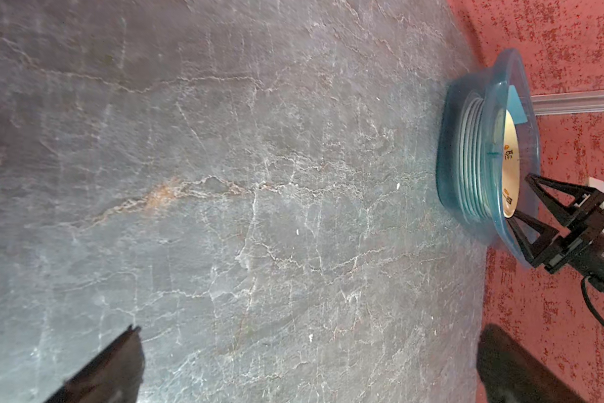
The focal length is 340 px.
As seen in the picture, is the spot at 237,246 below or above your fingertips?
The spot at 237,246 appears above the fingertips in the picture.
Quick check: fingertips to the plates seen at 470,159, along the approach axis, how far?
That'd be 325 mm.
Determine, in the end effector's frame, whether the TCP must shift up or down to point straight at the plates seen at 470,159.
You'd move down.
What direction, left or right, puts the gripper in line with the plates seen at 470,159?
right
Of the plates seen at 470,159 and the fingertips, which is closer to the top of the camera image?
The plates seen at 470,159 is closer to the top edge than the fingertips.
